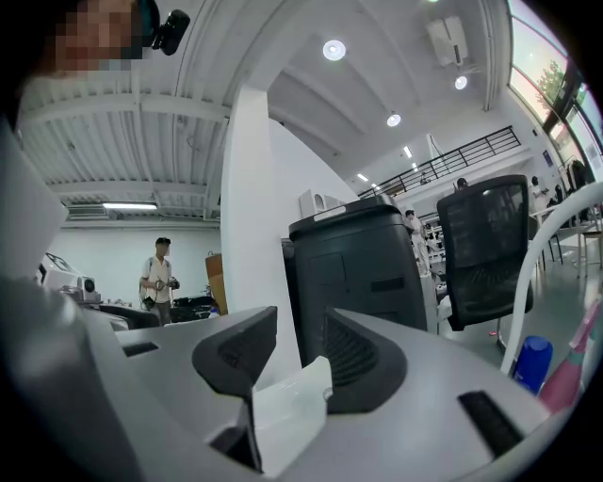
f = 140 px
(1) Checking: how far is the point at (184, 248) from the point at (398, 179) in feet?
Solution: Best guess: 24.6 ft.
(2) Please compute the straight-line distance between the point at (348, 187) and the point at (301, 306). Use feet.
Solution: Just about 11.3 ft.
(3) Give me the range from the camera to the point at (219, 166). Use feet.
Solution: 5.8 ft from the camera.
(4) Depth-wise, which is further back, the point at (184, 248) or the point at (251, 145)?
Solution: The point at (184, 248), it's more distant.
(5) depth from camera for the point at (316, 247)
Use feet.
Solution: The point at (316, 247) sits about 2.0 ft away.
